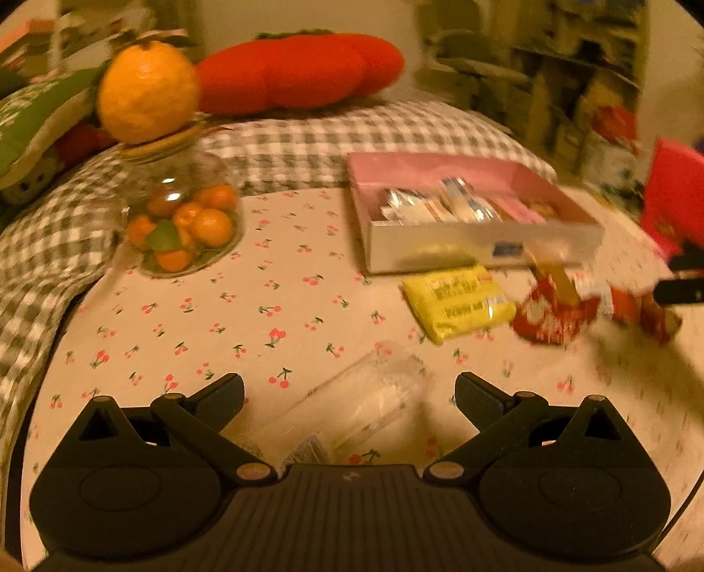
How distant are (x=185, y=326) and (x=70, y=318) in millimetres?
118

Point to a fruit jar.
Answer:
[181,220]

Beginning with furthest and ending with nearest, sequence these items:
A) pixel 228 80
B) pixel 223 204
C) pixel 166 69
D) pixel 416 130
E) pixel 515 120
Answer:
pixel 515 120 → pixel 416 130 → pixel 228 80 → pixel 223 204 → pixel 166 69

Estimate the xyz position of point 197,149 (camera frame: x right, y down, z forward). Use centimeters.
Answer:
(-14.3, -14.1, 26.1)

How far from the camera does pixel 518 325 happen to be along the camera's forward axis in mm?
227

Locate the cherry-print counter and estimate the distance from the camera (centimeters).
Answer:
[264, 308], 25.2 centimeters

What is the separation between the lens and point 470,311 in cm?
22.5

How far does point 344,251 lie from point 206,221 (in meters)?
0.136

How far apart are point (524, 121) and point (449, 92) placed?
23.06 inches

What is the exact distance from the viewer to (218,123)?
1.374 ft

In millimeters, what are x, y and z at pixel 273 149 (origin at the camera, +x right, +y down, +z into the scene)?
(-94, -186, 372)

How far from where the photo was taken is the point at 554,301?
0.659 feet

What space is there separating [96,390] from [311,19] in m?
2.271

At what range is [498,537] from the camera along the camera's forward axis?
0.040 meters

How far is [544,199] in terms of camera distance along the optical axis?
354 mm

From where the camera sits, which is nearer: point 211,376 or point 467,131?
point 211,376

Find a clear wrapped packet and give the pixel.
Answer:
(352, 405)

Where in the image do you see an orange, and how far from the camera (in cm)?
(148, 90), 17.8 cm

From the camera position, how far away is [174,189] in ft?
0.851

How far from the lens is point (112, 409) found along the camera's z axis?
7.0 centimetres

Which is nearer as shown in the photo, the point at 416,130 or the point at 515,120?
the point at 416,130
